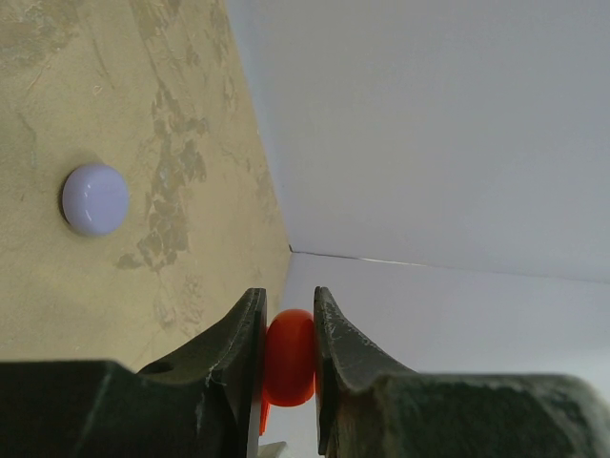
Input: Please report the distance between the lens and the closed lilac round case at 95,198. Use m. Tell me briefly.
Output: About 0.242m from the camera.
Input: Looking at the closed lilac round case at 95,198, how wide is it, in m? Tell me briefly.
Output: Around 0.045m across.
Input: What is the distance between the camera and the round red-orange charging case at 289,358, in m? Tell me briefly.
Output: 0.129m, roughly.
